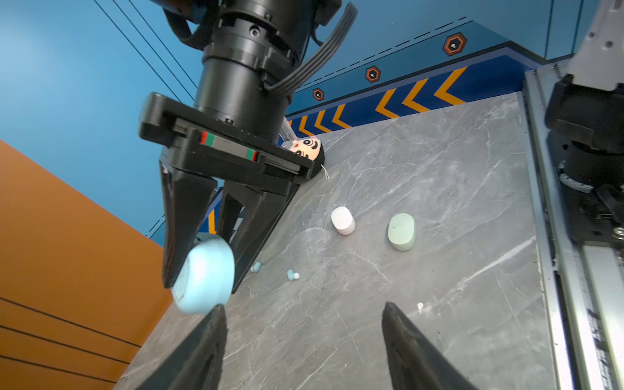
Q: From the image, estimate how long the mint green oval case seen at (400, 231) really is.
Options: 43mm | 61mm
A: 61mm
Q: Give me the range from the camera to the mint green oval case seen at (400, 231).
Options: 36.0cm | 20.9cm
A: 36.0cm
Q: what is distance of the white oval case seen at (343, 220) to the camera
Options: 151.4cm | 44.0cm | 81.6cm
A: 44.0cm
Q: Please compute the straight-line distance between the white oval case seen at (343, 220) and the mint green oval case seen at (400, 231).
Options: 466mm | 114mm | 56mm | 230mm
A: 114mm
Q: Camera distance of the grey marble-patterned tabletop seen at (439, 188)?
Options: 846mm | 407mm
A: 407mm
